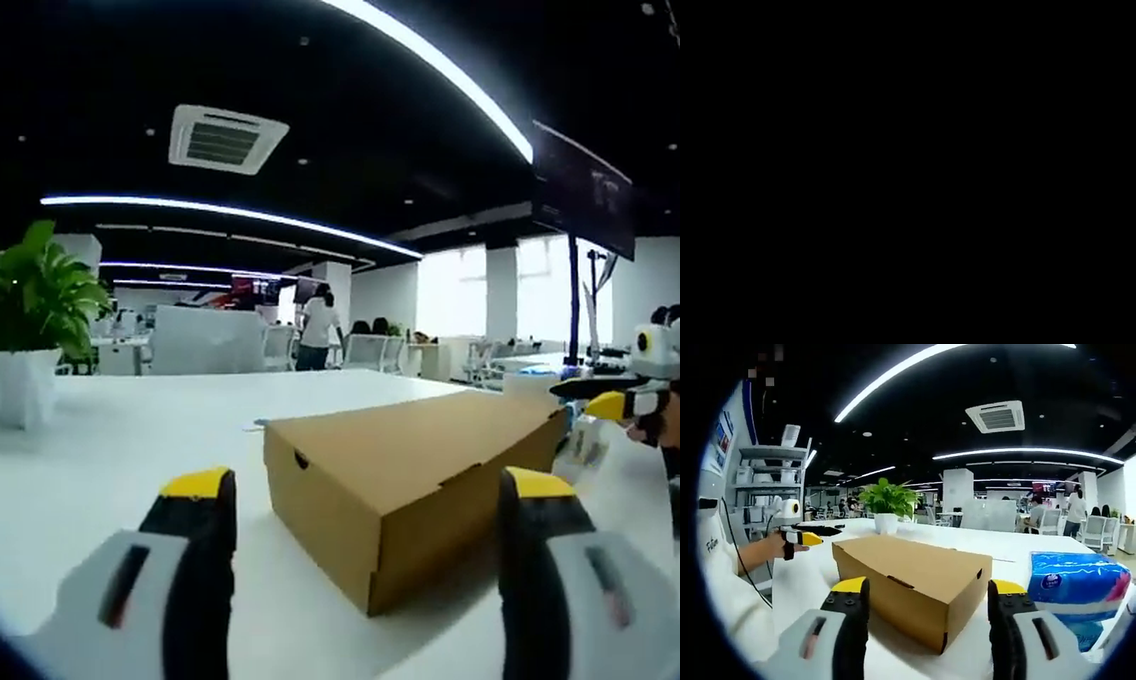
| the box at pixel (915, 578) camera depth | 16 centimetres |
| point-to-point distance the spot at (1034, 592)–the box at pixel (915, 578) | 13 centimetres |
| depth at the spot at (905, 550) | 27 centimetres |
| depth to the spot at (838, 422) | 207 centimetres |
| depth order the spot at (928, 588) vs the spot at (973, 512) - farther | the spot at (973, 512) |
| the spot at (999, 588) camera depth | 8 centimetres |
| depth to the spot at (1034, 592) | 8 centimetres |
| the spot at (921, 524) depth value | 134 centimetres |
